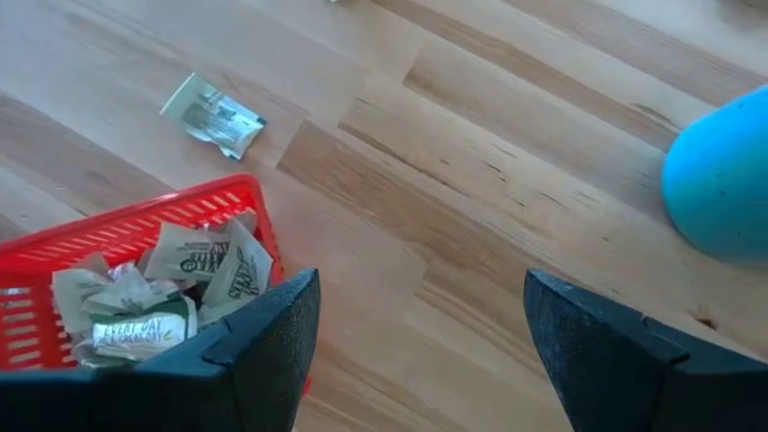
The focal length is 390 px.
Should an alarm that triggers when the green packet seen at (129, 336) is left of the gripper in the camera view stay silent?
no
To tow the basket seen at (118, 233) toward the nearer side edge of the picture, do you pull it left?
yes
